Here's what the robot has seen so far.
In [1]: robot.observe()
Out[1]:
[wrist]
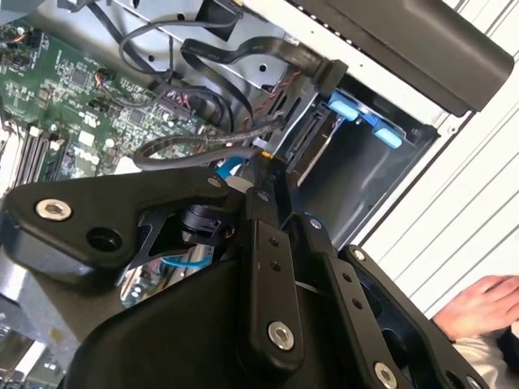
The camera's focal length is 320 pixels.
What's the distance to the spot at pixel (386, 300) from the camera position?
Somewhere near 0.103 m.
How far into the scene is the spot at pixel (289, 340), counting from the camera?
The spot at pixel (289, 340) sits about 0.066 m away.
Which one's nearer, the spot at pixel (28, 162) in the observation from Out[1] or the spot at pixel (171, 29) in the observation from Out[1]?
The spot at pixel (171, 29) in the observation from Out[1] is closer.
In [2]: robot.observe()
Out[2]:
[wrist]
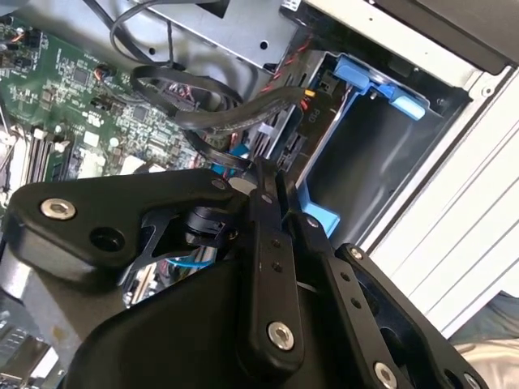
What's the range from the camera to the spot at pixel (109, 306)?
The camera is 0.067 m from the spot at pixel (109, 306).
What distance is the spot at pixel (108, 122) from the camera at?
Roughly 0.304 m from the viewpoint.
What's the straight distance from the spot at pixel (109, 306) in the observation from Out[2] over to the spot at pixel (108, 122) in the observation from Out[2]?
About 0.277 m.
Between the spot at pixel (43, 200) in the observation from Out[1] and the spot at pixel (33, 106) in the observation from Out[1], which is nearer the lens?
The spot at pixel (43, 200) in the observation from Out[1] is closest.
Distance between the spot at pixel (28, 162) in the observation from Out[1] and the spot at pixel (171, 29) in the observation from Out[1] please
Estimated: 0.216 m.
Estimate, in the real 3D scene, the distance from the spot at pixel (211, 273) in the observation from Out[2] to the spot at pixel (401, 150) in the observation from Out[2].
Estimated: 0.148 m.
